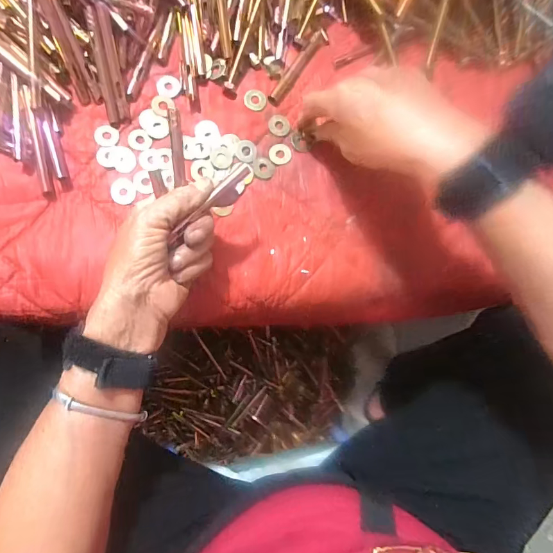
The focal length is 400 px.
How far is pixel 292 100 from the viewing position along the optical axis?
0.414 metres

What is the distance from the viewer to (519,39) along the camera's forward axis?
474mm

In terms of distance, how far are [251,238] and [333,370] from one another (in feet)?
1.607

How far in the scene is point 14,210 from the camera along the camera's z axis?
12.83 inches

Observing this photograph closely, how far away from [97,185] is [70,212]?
3.5 cm

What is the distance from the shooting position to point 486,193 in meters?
0.280

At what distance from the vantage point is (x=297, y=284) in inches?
15.00

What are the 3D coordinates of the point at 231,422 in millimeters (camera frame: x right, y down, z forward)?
(-80, 249, 654)

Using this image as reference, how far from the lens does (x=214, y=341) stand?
2.131ft

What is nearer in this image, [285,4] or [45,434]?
[45,434]

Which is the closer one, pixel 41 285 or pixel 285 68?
pixel 41 285

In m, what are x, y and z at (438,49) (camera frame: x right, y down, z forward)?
(0.163, -0.235, 0.453)

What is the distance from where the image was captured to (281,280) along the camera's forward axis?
0.376 meters

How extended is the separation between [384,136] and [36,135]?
288 mm

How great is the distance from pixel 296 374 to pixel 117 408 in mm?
475

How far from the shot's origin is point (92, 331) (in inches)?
10.19

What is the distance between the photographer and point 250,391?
0.667 m

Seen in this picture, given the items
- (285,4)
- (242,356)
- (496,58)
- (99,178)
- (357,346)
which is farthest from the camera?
(357,346)

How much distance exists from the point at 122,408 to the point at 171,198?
15.6 centimetres

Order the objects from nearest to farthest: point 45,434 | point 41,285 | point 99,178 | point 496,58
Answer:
point 45,434
point 41,285
point 99,178
point 496,58

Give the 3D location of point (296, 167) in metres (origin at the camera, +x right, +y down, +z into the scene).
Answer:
(0.015, -0.105, 0.398)

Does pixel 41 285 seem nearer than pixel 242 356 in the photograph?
Yes

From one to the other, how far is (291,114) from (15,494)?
0.400 metres
